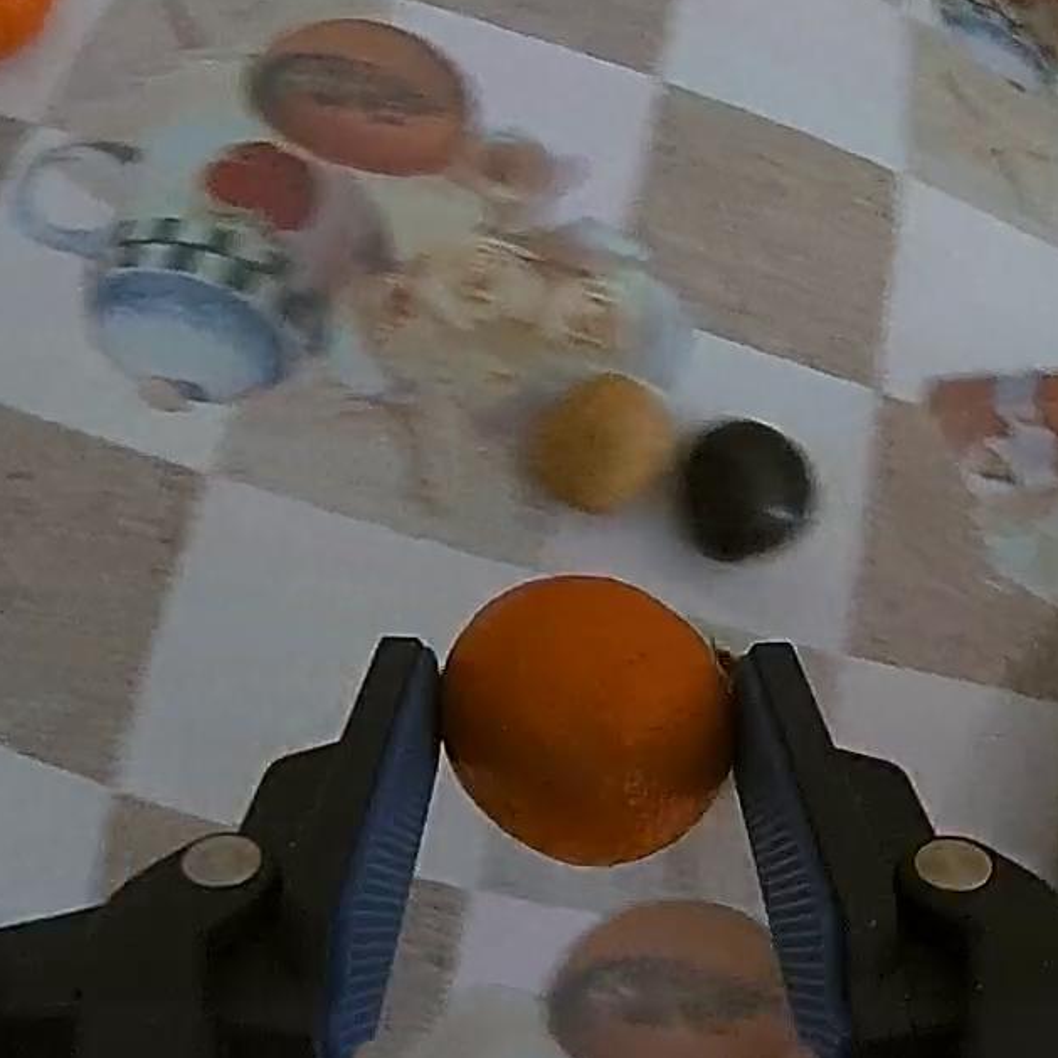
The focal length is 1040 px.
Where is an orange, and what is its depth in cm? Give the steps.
Pixel: (587, 710)
Endpoints: (488, 816), (683, 621)
Size in the image = √((683 − 488)² + (816 − 621)²) = 276 px
Real size ≈ 3.2 cm
Depth = focal length × real size / size in the image = 1040 × 3.2 / 276 = 12.1 cm
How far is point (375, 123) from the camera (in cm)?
22.5
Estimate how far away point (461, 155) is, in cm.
22.7
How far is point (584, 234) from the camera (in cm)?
22.8
